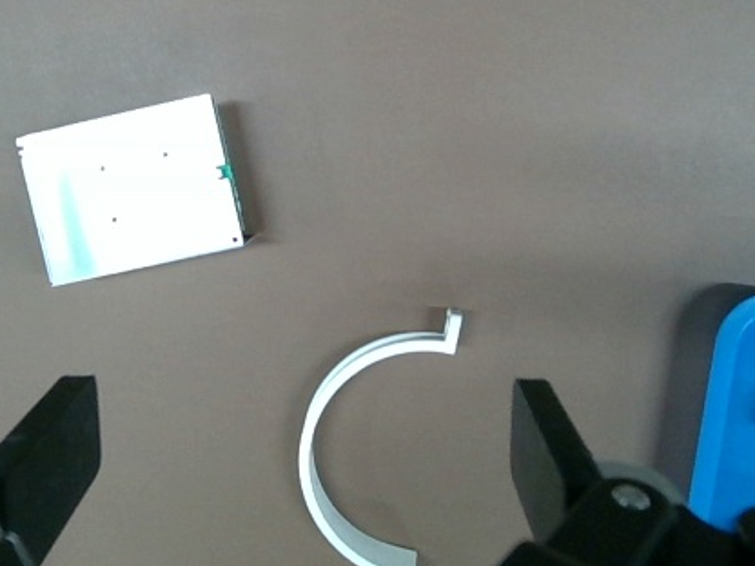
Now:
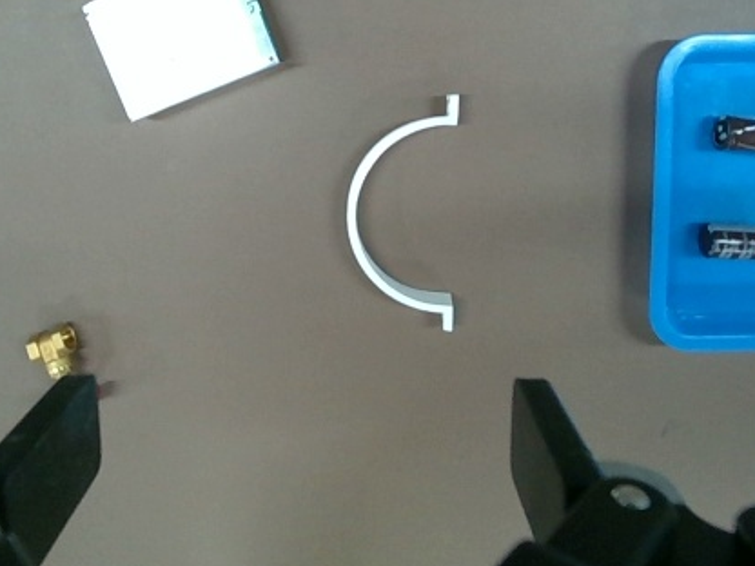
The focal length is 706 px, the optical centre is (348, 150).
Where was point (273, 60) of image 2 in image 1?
[238, 241]
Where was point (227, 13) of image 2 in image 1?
[189, 174]
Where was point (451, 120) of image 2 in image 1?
[447, 346]
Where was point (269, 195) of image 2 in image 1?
[211, 392]
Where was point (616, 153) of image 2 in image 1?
[650, 412]
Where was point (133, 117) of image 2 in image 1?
[55, 281]
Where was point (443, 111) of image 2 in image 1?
[440, 329]
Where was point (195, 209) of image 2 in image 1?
[118, 394]
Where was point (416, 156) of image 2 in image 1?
[398, 380]
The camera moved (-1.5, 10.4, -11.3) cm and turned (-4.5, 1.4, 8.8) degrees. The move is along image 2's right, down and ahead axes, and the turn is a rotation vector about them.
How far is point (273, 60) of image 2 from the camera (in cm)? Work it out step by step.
In image 1: (238, 241)
Lens distortion: small
Without the rotation = (238, 241) rotated by (4.5, -1.4, -8.8) degrees = (232, 203)
Shift in y = 203 - 60 = 143 px
Pixels from centre = 203 - 150 = 53 px
Depth = (focal length * move down - pixels from centre * move ahead) / shift = (706 * 10.4 - 53 * (-11.3)) / 143 = (7342.4 - (-598.9)) / 143 = 7941.3 / 143 = 55.5 cm
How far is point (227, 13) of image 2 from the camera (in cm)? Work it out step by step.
In image 1: (189, 174)
Lens distortion: small
Without the rotation = (189, 174) rotated by (4.5, -1.4, -8.8) degrees = (172, 144)
Shift in y = 144 - 13 = 131 px
Pixels from centre = 144 - 150 = -6 px
Depth = (focal length * move down - pixels from centre * move ahead) / shift = (706 * 10.4 - (-6) * (-11.3)) / 131 = (7342.4 - 67.8) / 131 = 7274.6 / 131 = 55.5 cm
